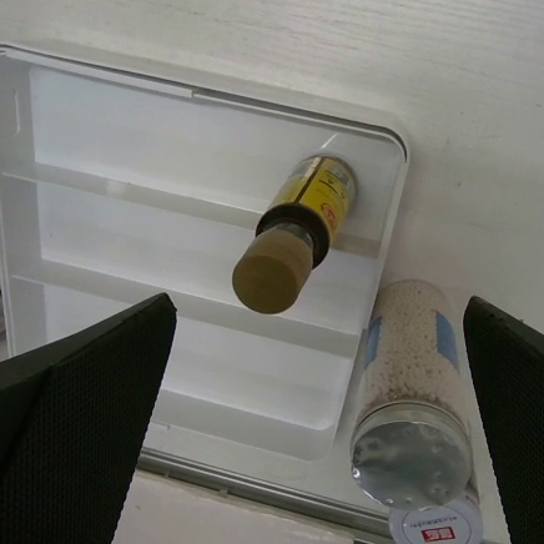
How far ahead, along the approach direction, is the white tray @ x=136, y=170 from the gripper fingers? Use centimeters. roughly 18.3 centimeters
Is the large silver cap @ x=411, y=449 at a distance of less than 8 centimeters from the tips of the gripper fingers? nope
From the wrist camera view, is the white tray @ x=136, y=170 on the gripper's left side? yep
